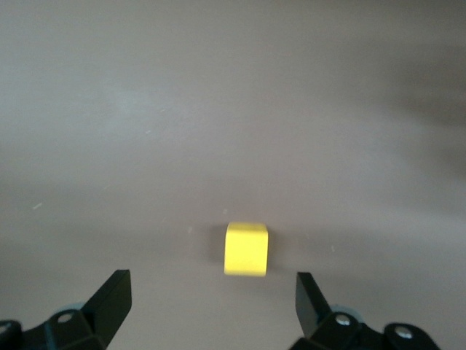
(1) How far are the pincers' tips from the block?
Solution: Something like 16.7 centimeters.
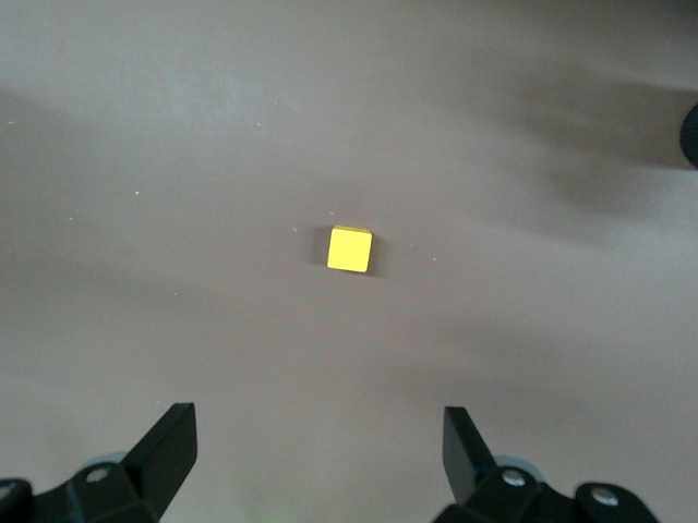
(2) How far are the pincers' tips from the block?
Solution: Something like 36.7 centimeters.
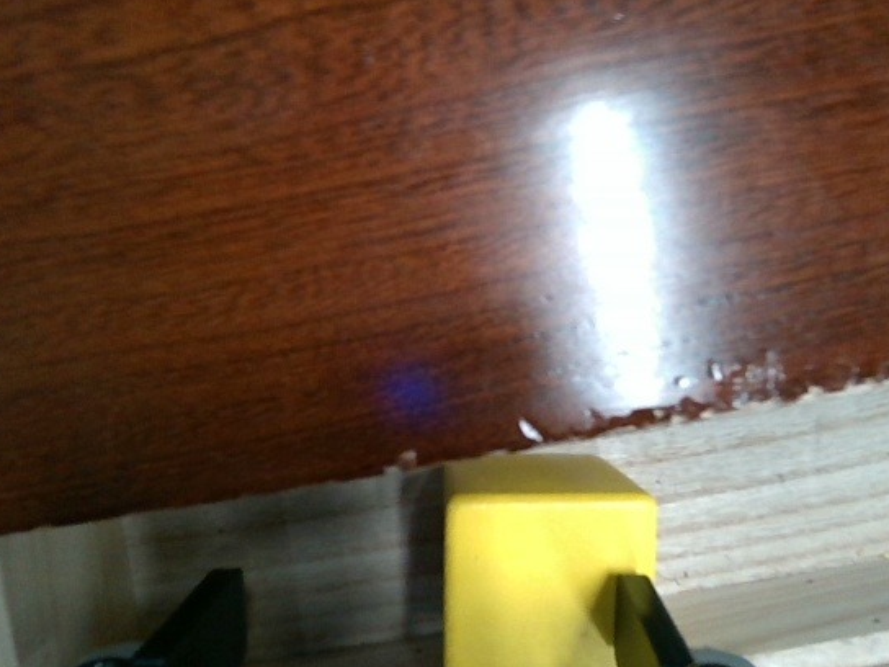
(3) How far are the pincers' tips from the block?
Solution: Something like 3.8 centimeters.
